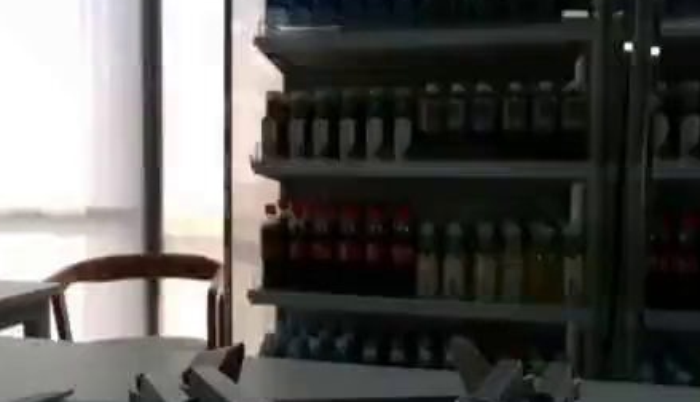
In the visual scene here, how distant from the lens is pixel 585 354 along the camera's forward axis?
1.335m

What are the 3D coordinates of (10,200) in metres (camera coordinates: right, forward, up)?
(-1.527, 2.330, 0.003)

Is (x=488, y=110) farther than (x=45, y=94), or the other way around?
(x=45, y=94)

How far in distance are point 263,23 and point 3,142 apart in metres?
1.530

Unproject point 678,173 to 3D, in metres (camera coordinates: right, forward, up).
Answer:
(0.767, 1.252, 0.063)

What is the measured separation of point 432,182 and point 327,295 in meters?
0.539

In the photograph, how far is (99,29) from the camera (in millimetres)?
2216

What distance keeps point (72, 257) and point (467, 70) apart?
1825mm

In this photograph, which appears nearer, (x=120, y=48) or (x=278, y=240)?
(x=278, y=240)

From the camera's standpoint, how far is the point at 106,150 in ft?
7.312

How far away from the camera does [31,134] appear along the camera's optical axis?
2.296 meters

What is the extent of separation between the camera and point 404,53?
147.8 centimetres

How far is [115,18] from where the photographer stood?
2.203m

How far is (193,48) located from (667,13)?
162.5 centimetres

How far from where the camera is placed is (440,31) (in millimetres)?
1384

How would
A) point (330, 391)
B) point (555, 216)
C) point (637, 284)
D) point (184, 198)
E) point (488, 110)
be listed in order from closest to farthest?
point (330, 391) → point (637, 284) → point (488, 110) → point (555, 216) → point (184, 198)

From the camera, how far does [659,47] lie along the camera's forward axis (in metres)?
1.296

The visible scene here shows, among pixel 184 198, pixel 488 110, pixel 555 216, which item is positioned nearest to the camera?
pixel 488 110

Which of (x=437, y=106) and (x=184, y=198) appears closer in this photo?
(x=437, y=106)

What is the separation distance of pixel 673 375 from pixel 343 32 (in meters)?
1.198

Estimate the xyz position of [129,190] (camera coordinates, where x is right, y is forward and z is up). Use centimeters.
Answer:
(-92.9, 221.2, 4.2)

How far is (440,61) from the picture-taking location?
1520 mm

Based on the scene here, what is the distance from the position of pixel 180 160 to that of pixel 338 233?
1016 millimetres
